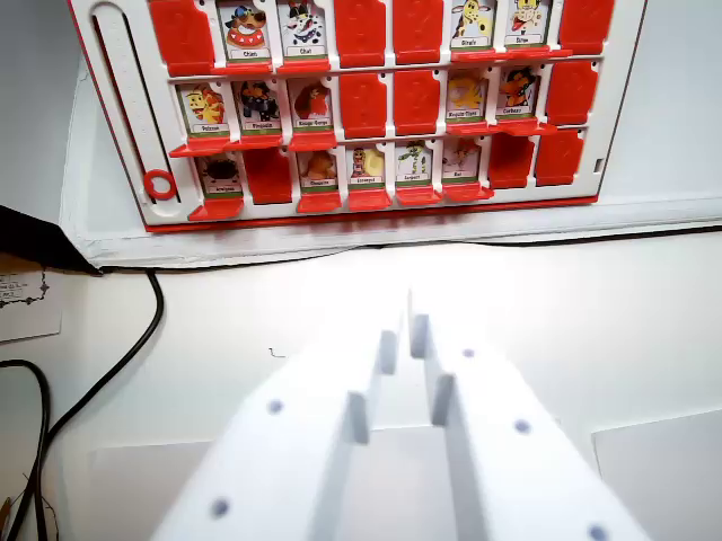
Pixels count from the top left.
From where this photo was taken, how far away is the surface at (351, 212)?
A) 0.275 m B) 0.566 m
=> A)
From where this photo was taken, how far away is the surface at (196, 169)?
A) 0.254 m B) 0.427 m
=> A)
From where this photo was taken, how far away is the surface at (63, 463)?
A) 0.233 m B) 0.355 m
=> A)
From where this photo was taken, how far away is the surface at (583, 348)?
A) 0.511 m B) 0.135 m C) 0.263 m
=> C)
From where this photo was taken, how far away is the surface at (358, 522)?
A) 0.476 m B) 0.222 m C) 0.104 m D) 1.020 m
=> B)
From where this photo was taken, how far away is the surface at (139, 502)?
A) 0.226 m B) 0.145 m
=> A)
